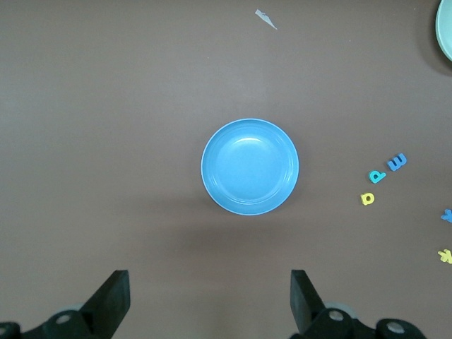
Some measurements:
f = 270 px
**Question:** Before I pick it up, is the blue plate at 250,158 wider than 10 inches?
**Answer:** Nope.

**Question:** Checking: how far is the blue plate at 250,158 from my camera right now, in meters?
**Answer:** Roughly 0.568 meters.

